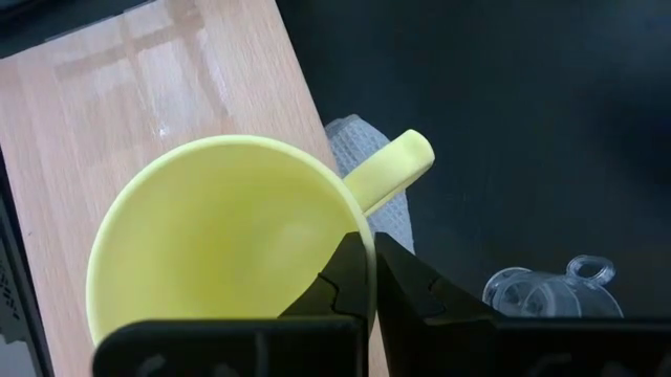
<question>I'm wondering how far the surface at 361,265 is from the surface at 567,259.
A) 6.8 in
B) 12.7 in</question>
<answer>B</answer>
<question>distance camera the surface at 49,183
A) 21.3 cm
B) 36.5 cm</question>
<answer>A</answer>
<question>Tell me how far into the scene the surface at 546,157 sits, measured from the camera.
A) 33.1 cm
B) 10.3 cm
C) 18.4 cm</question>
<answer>A</answer>
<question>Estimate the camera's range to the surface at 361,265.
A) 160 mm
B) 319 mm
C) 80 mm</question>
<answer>C</answer>
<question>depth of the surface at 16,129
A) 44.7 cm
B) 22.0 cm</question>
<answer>B</answer>
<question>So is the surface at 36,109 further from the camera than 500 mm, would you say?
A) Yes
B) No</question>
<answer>B</answer>
